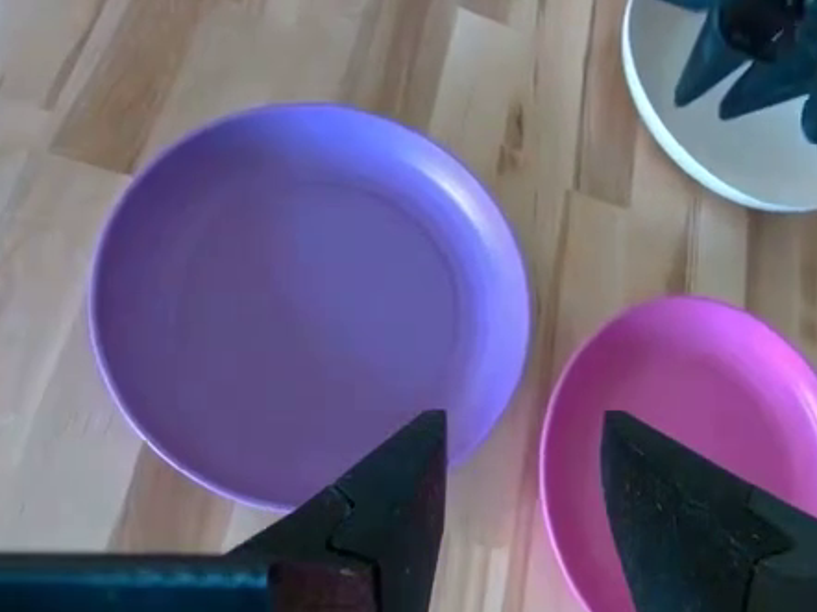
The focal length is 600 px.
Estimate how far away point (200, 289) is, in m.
0.280
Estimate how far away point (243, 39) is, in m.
0.327
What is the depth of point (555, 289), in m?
0.344
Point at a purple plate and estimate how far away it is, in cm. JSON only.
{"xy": [311, 302], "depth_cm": 29.7}
